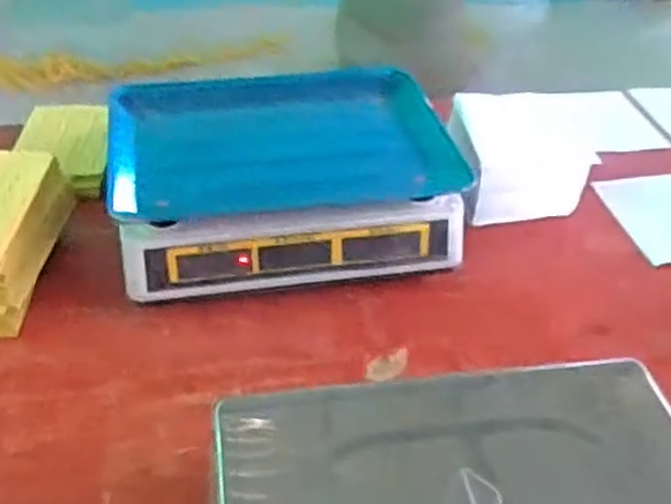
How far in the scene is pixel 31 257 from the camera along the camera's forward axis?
65.2 centimetres

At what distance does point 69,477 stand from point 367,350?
264 mm

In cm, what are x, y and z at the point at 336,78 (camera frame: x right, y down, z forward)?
(0.1, -19.4, 82.1)

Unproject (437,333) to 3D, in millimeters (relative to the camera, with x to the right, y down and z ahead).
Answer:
(91, 73, 668)

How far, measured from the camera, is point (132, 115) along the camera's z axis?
2.324 ft

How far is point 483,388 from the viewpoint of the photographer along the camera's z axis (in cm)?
49.5

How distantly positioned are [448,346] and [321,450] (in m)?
0.250

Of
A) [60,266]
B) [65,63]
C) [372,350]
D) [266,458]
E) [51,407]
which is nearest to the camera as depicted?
[266,458]

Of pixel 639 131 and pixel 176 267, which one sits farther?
pixel 639 131

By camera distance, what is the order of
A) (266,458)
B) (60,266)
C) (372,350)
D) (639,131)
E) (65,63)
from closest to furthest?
1. (266,458)
2. (372,350)
3. (60,266)
4. (639,131)
5. (65,63)

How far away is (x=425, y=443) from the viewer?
0.455m

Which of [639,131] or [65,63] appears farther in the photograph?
[65,63]

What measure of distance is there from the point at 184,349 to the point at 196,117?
0.239 meters

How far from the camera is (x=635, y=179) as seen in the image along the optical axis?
0.866 metres

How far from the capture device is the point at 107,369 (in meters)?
0.618

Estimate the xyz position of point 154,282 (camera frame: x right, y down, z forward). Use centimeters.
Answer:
(-16.0, 2.7, 63.9)

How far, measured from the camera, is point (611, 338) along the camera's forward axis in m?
0.672

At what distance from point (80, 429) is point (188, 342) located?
12.0 centimetres

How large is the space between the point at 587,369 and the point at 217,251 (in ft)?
1.038

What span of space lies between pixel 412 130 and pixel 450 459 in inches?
14.91

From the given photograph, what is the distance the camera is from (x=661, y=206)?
83.0 centimetres

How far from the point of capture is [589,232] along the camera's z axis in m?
0.790

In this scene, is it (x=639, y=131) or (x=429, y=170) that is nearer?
(x=429, y=170)
